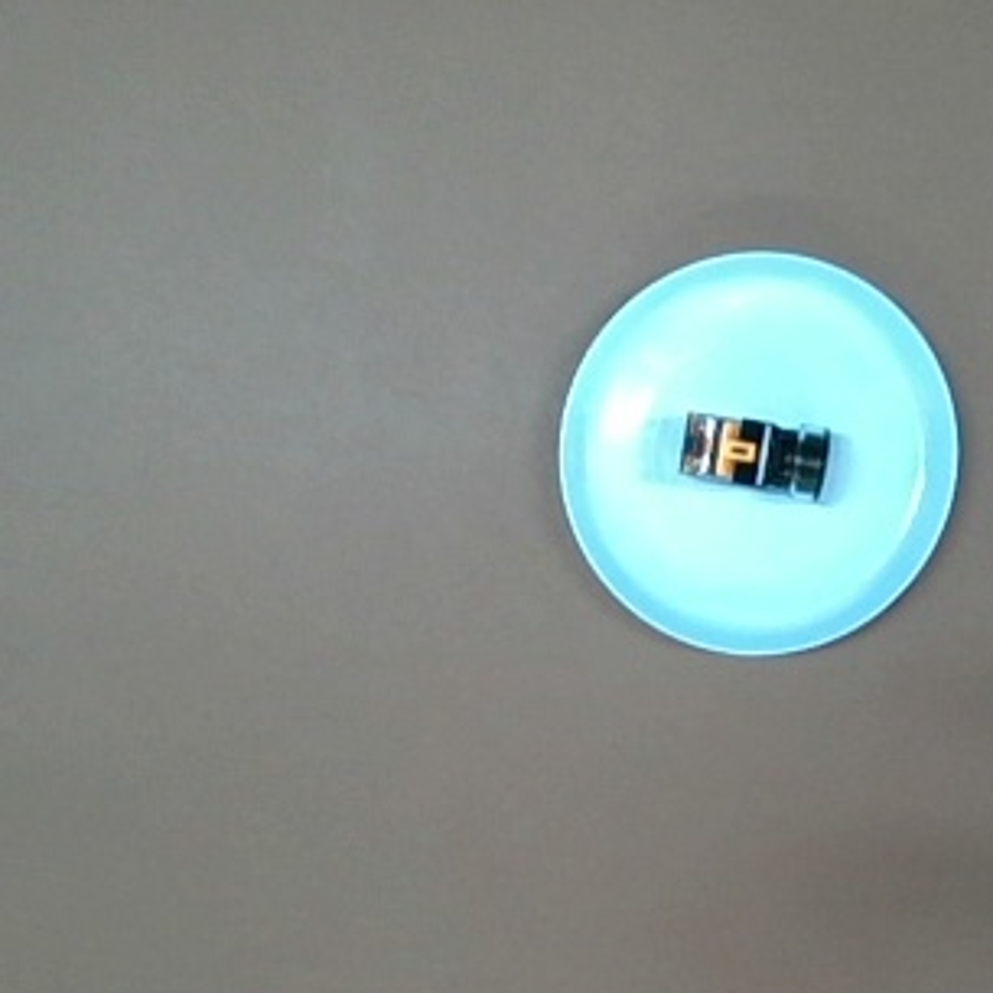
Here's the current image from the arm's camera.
The breadth of the blue plate is about 185 millimetres.
